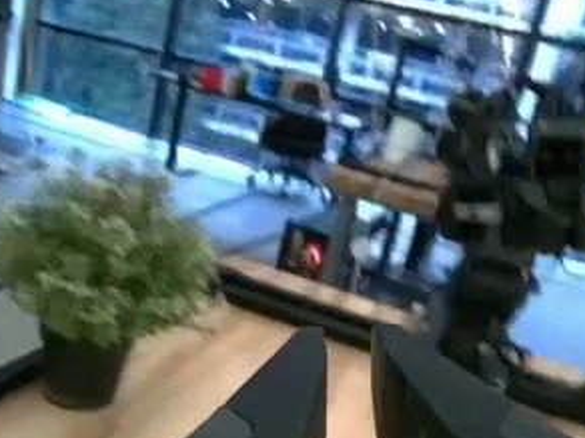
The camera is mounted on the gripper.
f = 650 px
1. How far is the spot at pixel column 43, row 35 from where the picture was taken in meters?
5.12 m
2. How far is the spot at pixel column 133, row 415 from where the picture was taken in meters?
0.57 m
3. How far is the spot at pixel column 421, row 163 from where the picture was taken in meters?
2.27 m
4. How far is the spot at pixel column 351, row 177 from where the picture was taken in meters?
2.08 m
5. How far is the spot at pixel column 205, row 409 from where the picture was taken in meters?
0.61 m
